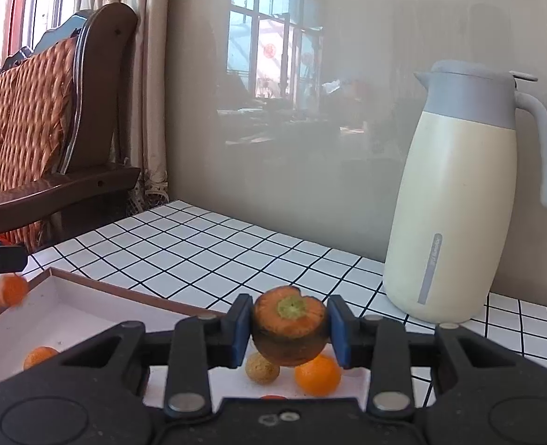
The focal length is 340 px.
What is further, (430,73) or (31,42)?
(31,42)

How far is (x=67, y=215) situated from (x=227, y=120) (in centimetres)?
34.4

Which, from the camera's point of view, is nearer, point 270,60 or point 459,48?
point 459,48

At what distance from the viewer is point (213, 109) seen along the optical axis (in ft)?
2.013

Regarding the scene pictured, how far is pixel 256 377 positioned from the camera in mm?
256

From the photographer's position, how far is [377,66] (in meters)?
0.434

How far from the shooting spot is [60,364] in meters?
0.064

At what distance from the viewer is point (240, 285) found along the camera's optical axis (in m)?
0.411

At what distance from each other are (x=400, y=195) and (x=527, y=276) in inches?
9.45

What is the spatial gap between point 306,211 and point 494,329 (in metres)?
0.339

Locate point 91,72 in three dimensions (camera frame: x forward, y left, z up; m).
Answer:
(0.548, 0.347, 0.280)

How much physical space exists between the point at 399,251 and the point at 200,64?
1.626 feet

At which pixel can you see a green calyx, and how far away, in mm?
(290, 307), 129 mm

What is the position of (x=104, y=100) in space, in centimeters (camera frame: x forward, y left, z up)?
(59.4, 33.3, 23.7)

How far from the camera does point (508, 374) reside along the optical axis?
0.184 feet

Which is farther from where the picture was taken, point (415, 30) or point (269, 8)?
point (269, 8)

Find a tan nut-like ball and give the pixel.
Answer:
(262, 368)

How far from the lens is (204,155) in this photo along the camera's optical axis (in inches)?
25.74

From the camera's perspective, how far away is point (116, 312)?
30.8cm
